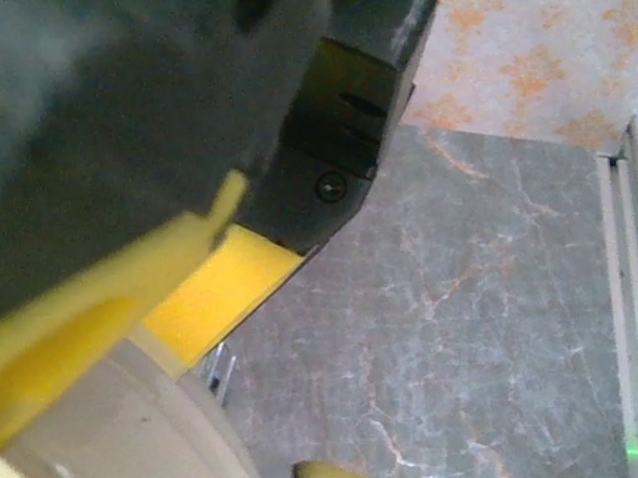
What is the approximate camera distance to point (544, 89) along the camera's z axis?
60.4 cm

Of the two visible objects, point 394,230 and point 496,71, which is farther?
point 496,71

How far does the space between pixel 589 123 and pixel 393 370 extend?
14.38 inches

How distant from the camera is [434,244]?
1.630 ft

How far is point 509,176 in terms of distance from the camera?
1.804ft

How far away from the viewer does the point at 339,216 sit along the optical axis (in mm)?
102

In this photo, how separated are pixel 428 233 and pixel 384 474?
0.692 ft

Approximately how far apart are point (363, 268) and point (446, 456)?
161 mm

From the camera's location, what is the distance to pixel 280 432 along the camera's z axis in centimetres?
38.6

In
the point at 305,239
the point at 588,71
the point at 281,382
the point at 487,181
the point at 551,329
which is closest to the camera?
the point at 305,239

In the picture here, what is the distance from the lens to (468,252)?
49.2 centimetres

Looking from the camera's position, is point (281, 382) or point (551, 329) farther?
point (551, 329)

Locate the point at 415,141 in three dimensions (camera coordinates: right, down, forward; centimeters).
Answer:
(9.1, -9.3, 57.9)

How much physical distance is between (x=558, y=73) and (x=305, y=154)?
55.7 centimetres

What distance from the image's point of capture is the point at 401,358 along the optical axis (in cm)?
42.6

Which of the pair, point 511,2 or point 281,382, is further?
point 511,2

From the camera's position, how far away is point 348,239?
19.63 inches

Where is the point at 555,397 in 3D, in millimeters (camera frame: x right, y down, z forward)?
(163, 110, 410)

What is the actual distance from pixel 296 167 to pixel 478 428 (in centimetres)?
34.2

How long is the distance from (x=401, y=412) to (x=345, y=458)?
0.052 metres

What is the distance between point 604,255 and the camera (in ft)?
1.619

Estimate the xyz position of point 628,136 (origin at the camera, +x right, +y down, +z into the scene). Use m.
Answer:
(0.301, -0.098, 0.606)

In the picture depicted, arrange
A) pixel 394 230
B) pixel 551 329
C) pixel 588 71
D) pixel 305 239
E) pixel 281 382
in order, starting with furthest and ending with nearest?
1. pixel 588 71
2. pixel 394 230
3. pixel 551 329
4. pixel 281 382
5. pixel 305 239
